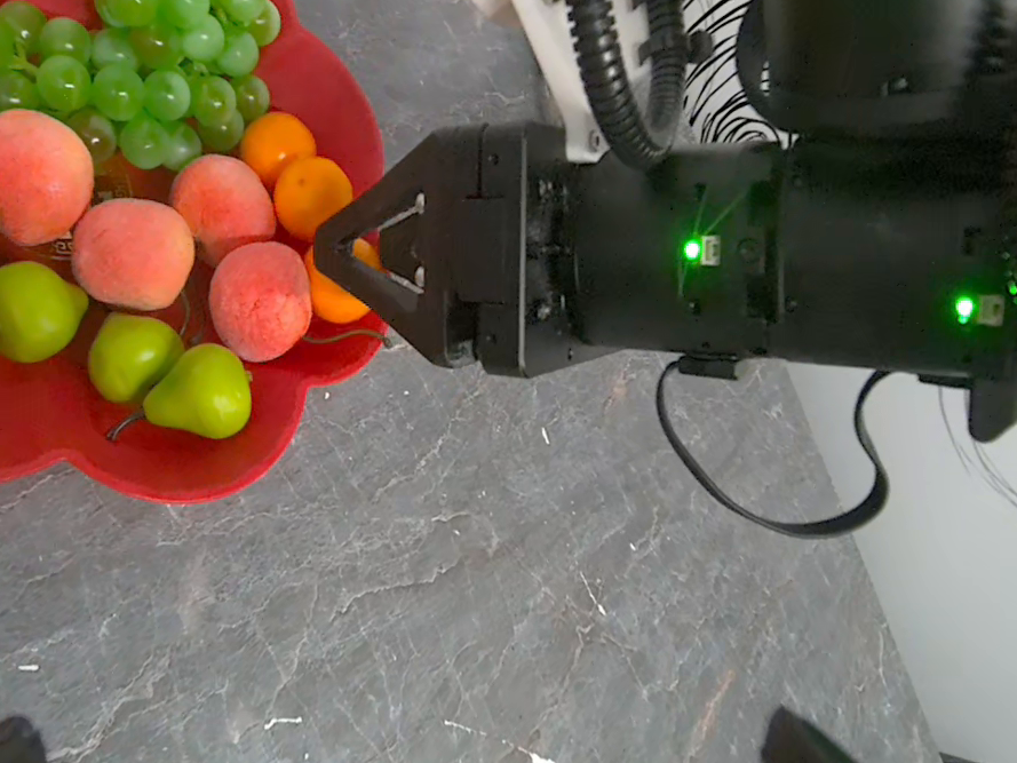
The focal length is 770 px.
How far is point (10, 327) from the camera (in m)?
0.244
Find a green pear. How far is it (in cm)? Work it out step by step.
Position in the image: (204, 394)
Endpoints: (162, 379), (251, 400)
Span in the image = sqrt((251 - 162)^2 + (400 - 379)^2) = 91 px
True span: about 3.0 cm
Distance = focal length * true span / span in the image = 770 * 3.0 / 91 = 25.4 cm
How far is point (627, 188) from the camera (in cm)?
21.4
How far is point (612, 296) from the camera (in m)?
0.217
